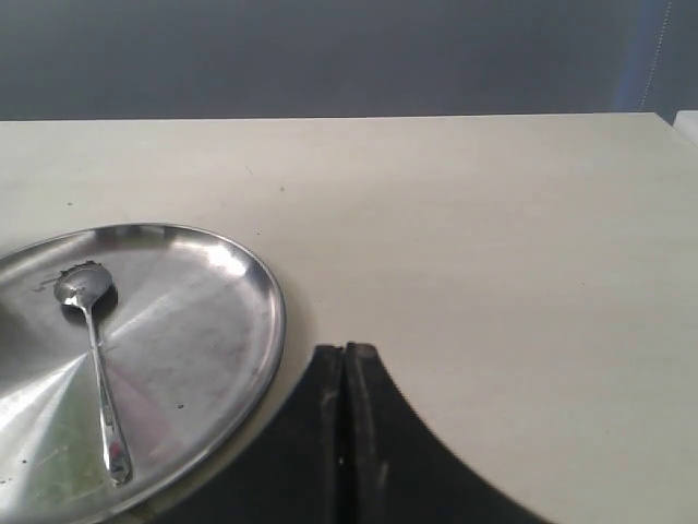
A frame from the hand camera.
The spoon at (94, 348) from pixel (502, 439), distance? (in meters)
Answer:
It comes to 0.260 meters.
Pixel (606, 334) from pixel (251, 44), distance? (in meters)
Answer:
It comes to 0.665 meters.
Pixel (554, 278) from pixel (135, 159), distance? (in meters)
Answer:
It comes to 0.430 meters.
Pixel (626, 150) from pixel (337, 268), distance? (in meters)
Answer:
It comes to 0.350 meters.
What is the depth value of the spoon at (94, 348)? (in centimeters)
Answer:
Depth: 35.4 centimeters.
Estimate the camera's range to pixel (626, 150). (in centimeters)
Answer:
Depth: 56.4 centimeters.
